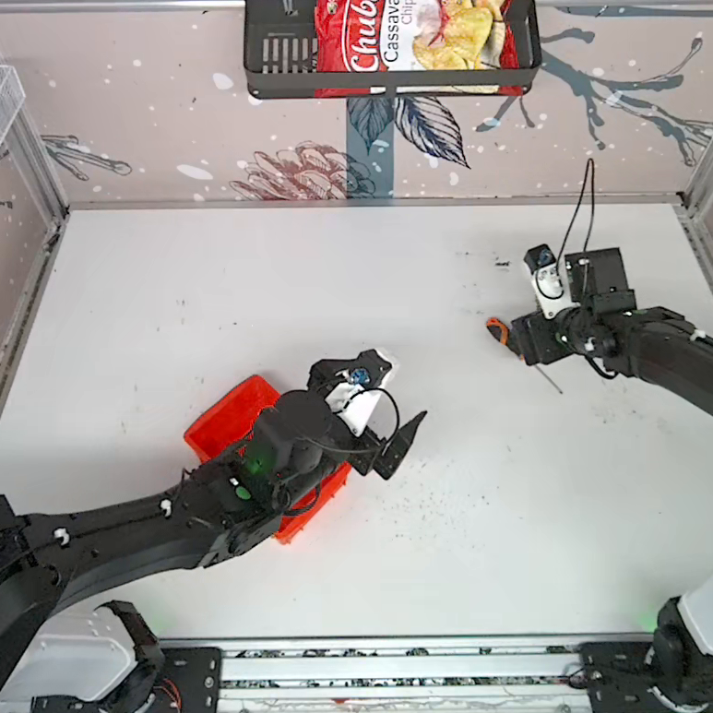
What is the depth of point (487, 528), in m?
0.866
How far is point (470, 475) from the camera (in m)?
0.906
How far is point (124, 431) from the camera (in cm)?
95.2
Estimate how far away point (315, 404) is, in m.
0.639
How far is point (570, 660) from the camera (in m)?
0.777
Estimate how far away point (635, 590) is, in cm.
81.7
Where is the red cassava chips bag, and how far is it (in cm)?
(374, 16), 89.3 cm
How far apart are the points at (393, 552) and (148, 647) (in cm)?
32.0
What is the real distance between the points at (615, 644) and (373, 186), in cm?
79.9
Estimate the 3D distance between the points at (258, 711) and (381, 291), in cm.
59.3
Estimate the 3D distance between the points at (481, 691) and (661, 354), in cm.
43.7
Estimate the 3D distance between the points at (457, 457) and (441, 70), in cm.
52.4
